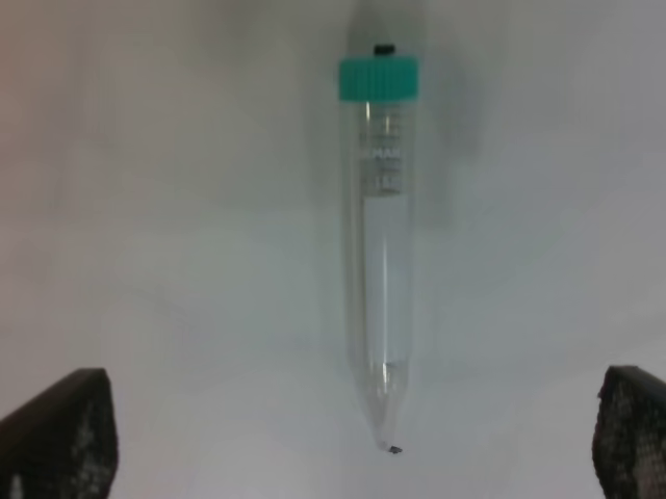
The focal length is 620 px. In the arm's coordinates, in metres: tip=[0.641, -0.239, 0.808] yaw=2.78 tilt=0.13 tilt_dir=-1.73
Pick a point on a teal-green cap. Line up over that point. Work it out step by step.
Teal-green cap: at (378, 79)
Going straight down, the gripper lands at: (351, 281)
Gap right in the picture ≈ 0.007 m
Gap up in the picture ≈ 0.063 m
Picture right, in the arm's axes = (cos(yaw), sin(yaw)) = (cos(2.78), sin(2.78)) = (-0.935, 0.354)
Picture up, in the arm's axes = (-sin(yaw), cos(yaw)) = (-0.354, -0.935)
Move = gap right × picture right + gap up × picture up = 0.007 × (-0.935, 0.354) + 0.063 × (-0.354, -0.935) = (-0.029, -0.056) m
Target = tip + move = (0.641, -0.239) + (-0.029, -0.056) = (0.612, -0.295) m
Distance to move = √((-0.029)² + (-0.056)²) = 0.063 m
Lined up to begin with (within 0.02 m)? 0.063 ≥ 0.02, so no
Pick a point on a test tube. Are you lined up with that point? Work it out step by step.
Test tube: at (380, 260)
Going straight down, the gripper lands at: (351, 281)
Gap right in the picture ≈ 0.009 m
Gap up in the picture ≈ 0.008 m
Picture right, in the arm's axes = (cos(yaw), sin(yaw)) = (cos(2.78), sin(2.78)) = (-0.935, 0.354)
Picture up, in the arm's axes = (-sin(yaw), cos(yaw)) = (-0.354, -0.935)
Move = gap right × picture right + gap up × picture up = 0.009 × (-0.935, 0.354) + 0.008 × (-0.354, -0.935) = (-0.011, -0.004) m
Target = tip + move = (0.641, -0.239) + (-0.011, -0.004) = (0.630, -0.243) m
Distance to move = √((-0.011)² + (-0.004)²) = 0.012 m
Lined up (within 0.02 m)? 0.012 < 0.02, so yes
